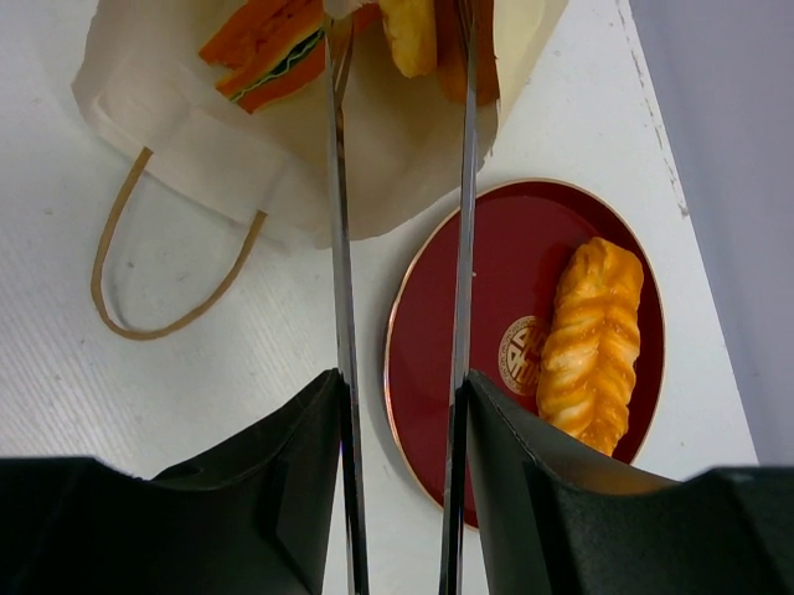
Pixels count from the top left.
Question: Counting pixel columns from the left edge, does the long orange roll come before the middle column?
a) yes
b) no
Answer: b) no

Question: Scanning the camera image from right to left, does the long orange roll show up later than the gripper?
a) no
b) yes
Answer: a) no

